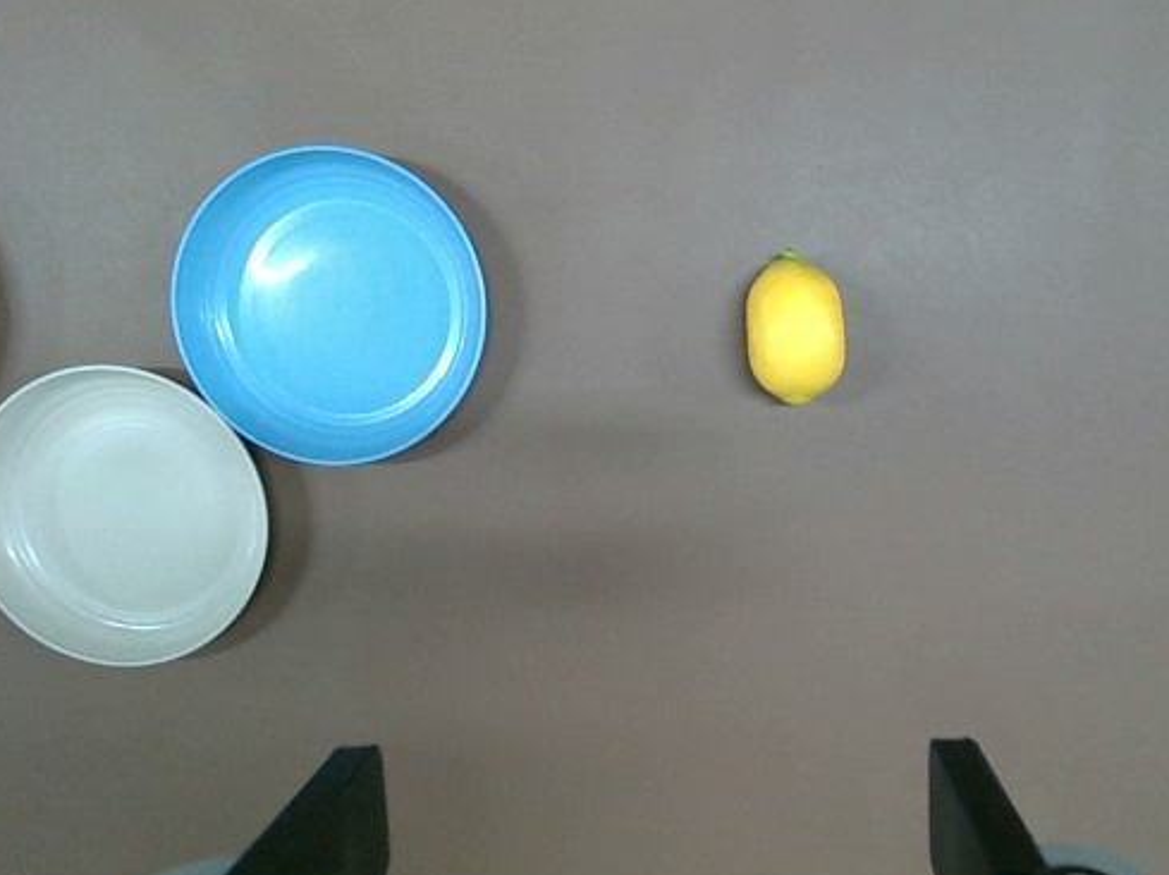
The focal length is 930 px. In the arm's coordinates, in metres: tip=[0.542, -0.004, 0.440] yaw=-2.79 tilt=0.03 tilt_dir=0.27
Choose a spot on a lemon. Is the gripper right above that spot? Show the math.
Lemon: at (797, 335)
Going straight down, the gripper lands at: (720, 433)
Error right in the picture ≈ 0.046 m
Error up in the picture ≈ 0.064 m
Picture right, in the arm's axes = (cos(yaw), sin(yaw)) = (cos(-2.79), sin(-2.79)) = (-0.939, -0.344)
Picture up, in the arm's axes = (-sin(yaw), cos(yaw)) = (0.344, -0.939)
Move = error right × picture right + error up × picture up = 0.046 × (-0.939, -0.344) + 0.064 × (0.344, -0.939) = (-0.021, -0.076) m
Goal = tip + move = (0.542, -0.004) + (-0.021, -0.076) = (0.521, -0.080) m
Distance to move = √((-0.021)² + (-0.076)²) = 0.079 m
Lined up (within 0.02 m)? 0.079 ≥ 0.02, so no
